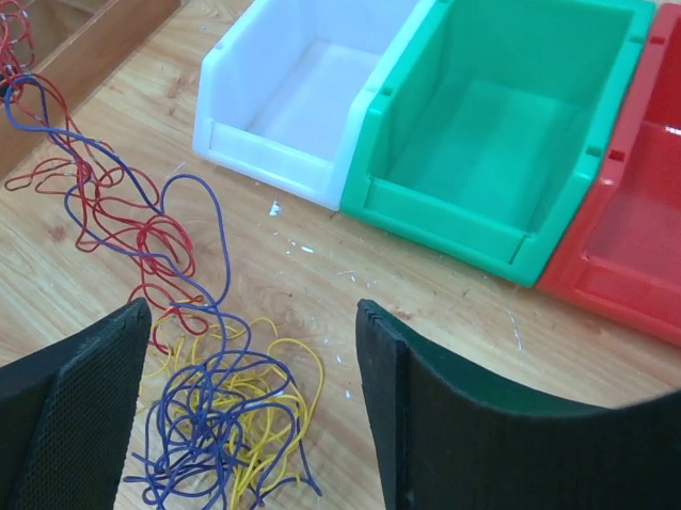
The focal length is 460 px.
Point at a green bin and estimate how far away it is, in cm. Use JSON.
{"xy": [494, 109], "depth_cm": 34.7}
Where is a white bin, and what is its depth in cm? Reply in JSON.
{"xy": [297, 66], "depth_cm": 40.0}
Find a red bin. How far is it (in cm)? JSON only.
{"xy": [648, 201], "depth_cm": 29.4}
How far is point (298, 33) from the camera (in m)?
0.384
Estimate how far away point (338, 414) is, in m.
0.266
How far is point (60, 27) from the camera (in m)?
0.466
